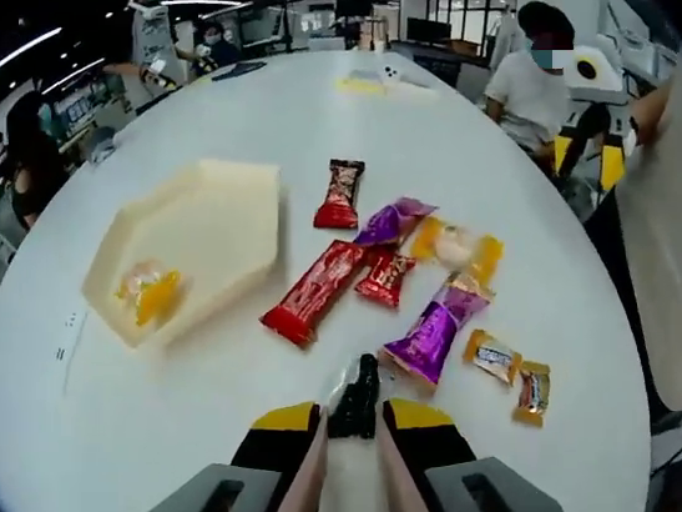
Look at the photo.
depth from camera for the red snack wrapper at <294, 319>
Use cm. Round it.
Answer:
~16 cm
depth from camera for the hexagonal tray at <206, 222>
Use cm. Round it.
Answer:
~23 cm
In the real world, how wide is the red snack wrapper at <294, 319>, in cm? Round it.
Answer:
~3 cm
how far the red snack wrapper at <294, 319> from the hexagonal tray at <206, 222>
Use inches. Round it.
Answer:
~6 in
